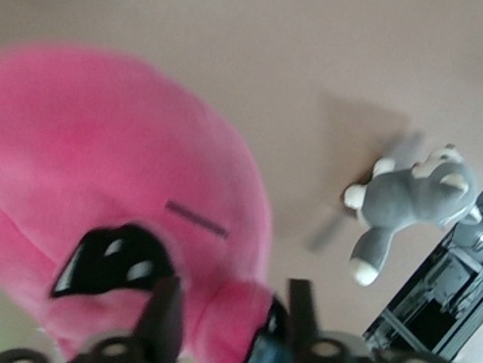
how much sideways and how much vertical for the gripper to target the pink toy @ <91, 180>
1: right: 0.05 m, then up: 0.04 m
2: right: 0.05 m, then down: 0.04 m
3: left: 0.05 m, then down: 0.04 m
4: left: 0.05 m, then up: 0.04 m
4

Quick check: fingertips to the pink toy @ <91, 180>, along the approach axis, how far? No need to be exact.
0.03 m

